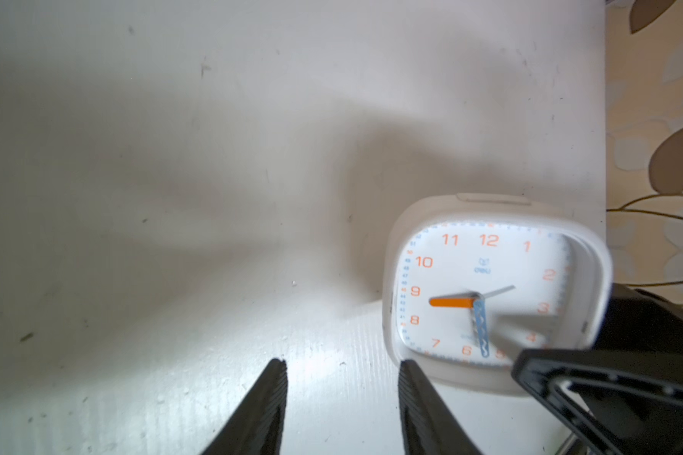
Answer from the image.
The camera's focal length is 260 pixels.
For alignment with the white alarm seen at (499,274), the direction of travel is right.
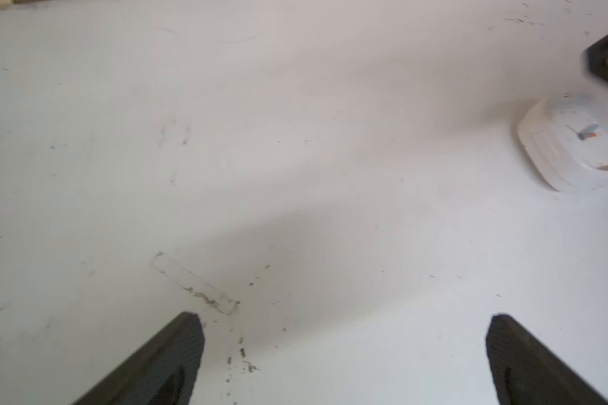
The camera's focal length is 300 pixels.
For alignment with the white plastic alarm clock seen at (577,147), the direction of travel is right.
